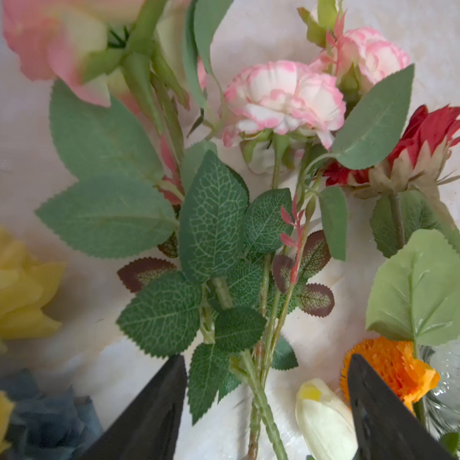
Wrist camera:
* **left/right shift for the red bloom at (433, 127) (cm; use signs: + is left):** -9.0
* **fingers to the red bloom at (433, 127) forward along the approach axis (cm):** 8.5
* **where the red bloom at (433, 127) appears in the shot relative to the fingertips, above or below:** above
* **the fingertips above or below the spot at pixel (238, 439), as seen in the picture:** above
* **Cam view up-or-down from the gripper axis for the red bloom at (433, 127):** up
